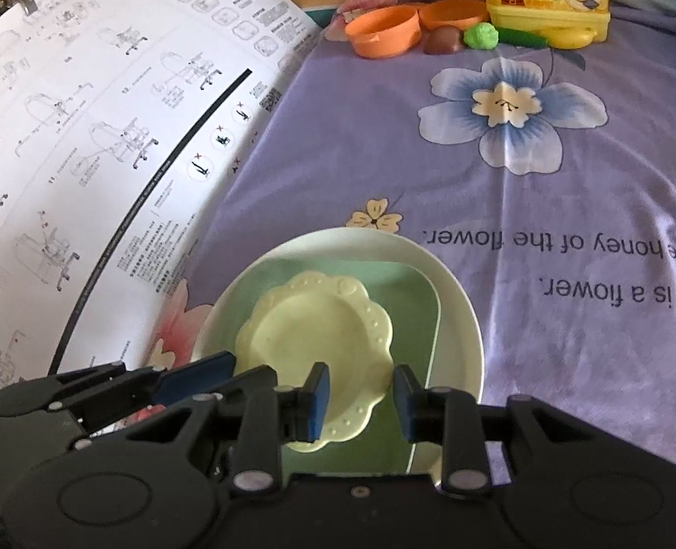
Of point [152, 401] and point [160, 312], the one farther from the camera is point [160, 312].
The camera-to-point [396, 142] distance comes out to 29.4 centimeters.
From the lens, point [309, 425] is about 10.1 centimeters away.
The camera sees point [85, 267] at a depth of 30.5 centimeters.
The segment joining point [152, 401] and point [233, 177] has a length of 26.4 centimeters.
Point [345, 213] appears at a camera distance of 27.6 centimeters.
